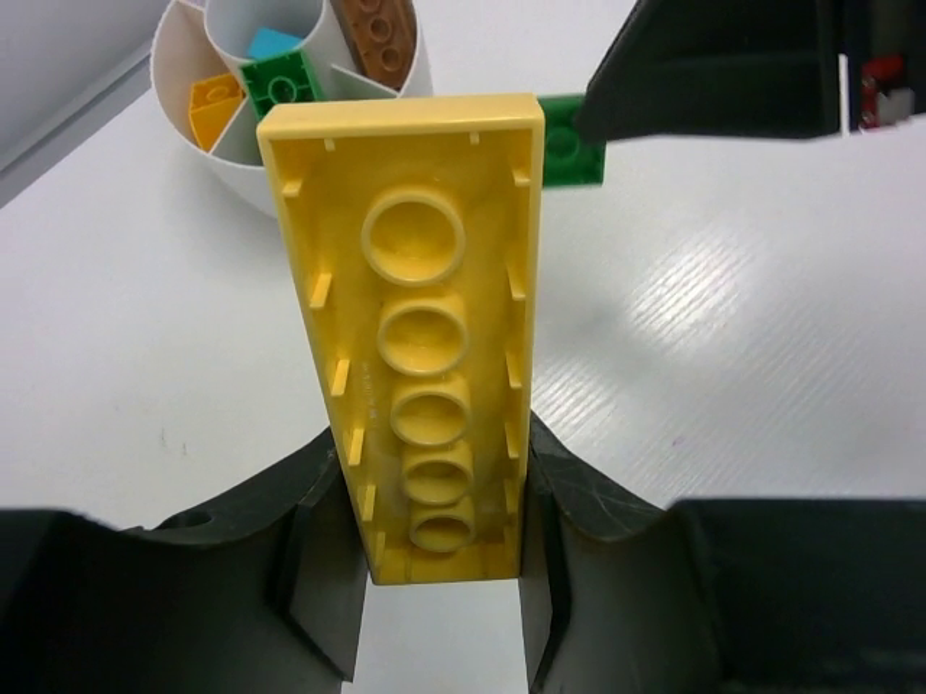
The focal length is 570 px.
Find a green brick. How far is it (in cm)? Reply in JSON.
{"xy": [573, 162], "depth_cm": 21.0}
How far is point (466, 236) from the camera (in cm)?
8.5
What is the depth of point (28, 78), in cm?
42.4
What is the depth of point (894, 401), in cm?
32.7
